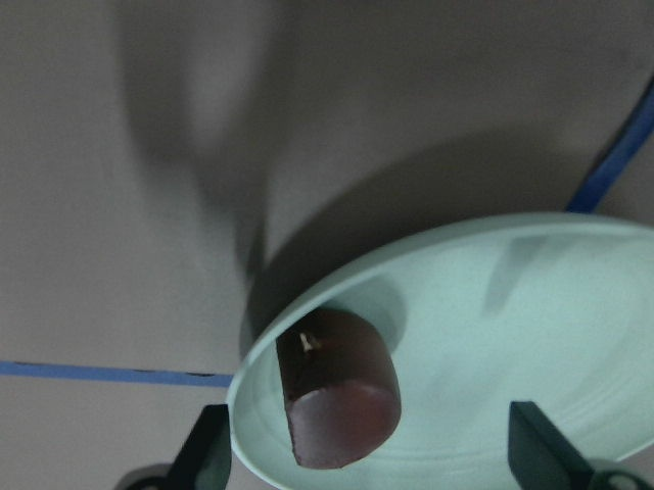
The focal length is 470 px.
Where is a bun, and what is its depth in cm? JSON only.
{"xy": [338, 393], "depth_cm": 14.4}
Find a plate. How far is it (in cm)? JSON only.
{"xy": [511, 337], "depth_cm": 19.3}
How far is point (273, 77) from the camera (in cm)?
11.8
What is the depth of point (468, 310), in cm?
17.9
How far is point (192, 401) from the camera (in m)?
0.214
